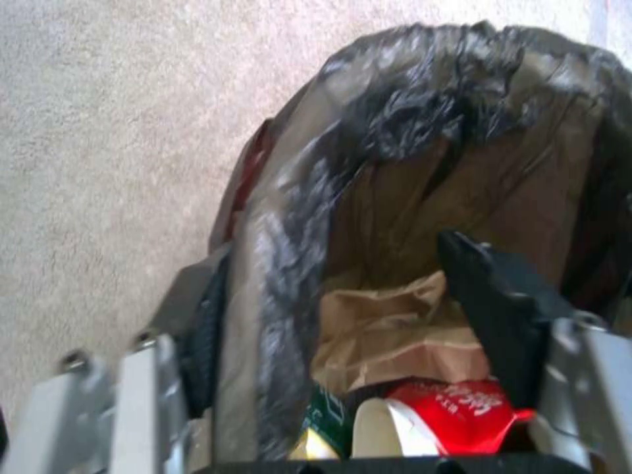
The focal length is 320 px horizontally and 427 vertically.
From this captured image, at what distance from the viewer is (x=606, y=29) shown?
2.427ft

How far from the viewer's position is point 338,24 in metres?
0.518

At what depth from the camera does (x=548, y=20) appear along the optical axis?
2.253 feet

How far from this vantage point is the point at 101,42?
1.329 ft

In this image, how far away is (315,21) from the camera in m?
0.506

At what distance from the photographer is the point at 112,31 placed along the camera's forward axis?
0.413 meters
